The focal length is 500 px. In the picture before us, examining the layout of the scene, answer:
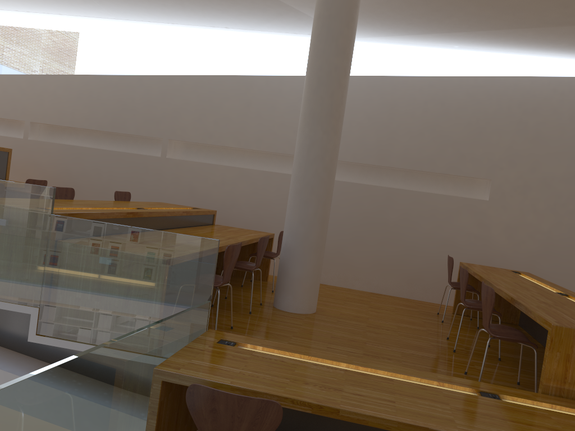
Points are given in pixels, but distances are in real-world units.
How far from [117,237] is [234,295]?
7.28 ft

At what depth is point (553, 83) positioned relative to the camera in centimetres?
604

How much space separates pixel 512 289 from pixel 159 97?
520 cm

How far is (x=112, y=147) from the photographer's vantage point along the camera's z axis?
7352 millimetres

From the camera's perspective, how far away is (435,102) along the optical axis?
248 inches

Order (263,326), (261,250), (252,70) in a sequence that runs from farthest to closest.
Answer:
(252,70)
(261,250)
(263,326)

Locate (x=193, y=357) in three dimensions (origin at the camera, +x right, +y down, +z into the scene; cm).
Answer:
(-47, 71, 248)

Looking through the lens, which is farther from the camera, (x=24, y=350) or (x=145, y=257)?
(x=24, y=350)

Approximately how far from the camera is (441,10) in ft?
17.0

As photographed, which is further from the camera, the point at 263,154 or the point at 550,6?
the point at 263,154

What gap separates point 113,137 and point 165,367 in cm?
573

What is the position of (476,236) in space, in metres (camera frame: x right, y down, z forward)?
(2.36, 0.26, 6.23)

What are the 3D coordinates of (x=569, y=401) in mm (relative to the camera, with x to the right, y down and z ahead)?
(1481, 979, 2619)

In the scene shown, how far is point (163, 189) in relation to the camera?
22.9ft

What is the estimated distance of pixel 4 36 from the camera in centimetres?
755

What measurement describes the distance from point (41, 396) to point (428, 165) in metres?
5.47

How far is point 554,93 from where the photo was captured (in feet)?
19.8

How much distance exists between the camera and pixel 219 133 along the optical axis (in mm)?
6822

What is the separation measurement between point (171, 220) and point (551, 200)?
4513 millimetres

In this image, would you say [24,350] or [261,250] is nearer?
[24,350]

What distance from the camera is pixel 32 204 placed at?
3.13m

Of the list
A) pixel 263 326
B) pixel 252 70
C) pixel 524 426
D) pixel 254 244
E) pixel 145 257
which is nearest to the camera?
pixel 524 426

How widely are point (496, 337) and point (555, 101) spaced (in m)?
4.04
